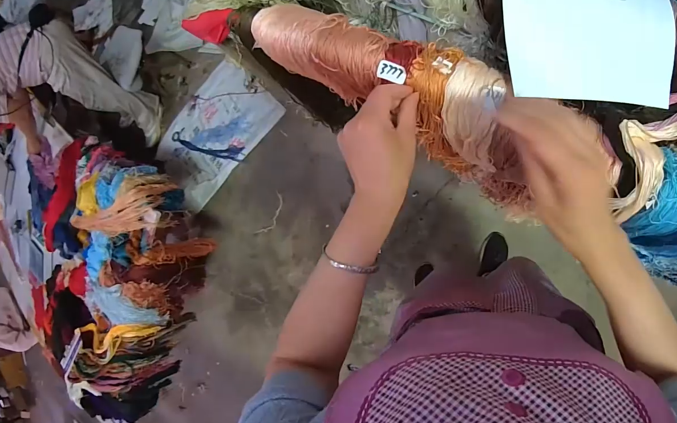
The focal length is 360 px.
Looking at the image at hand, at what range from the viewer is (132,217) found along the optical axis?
100.3cm

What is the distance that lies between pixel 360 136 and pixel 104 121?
7.274ft

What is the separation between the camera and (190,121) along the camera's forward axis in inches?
64.37

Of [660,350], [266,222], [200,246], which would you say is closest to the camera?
[660,350]

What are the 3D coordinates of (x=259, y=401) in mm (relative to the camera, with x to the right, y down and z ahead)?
(-82, 176, 295)

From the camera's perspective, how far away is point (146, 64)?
1.640 metres

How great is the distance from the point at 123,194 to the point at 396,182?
3.363 feet

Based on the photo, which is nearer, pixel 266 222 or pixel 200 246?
pixel 200 246

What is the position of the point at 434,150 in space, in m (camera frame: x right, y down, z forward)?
(0.149, -0.097, 0.533)

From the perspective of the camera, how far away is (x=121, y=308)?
3.196ft

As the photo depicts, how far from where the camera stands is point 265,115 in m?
1.548

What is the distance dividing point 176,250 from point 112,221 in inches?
10.06

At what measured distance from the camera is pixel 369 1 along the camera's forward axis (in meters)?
0.498

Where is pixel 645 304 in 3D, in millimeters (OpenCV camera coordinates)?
(284, 94, 232)

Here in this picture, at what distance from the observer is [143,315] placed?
999 millimetres

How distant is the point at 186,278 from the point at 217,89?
36.20 inches

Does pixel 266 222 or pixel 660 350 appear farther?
pixel 266 222

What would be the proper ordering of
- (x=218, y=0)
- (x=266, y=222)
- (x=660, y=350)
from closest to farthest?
(x=660, y=350)
(x=218, y=0)
(x=266, y=222)

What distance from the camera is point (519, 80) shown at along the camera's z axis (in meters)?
0.309

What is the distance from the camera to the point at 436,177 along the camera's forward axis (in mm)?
1262

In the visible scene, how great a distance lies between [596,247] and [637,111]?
22.2 cm

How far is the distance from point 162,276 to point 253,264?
528mm
